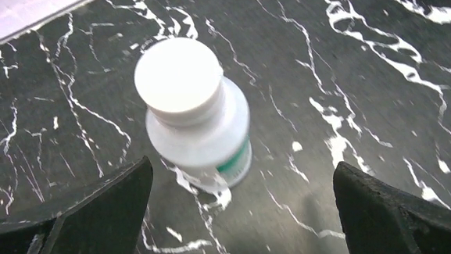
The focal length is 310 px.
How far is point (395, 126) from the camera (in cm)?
19.8
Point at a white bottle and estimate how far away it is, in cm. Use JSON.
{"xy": [198, 113], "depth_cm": 10.7}
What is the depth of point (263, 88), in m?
0.212
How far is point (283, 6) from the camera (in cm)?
24.0
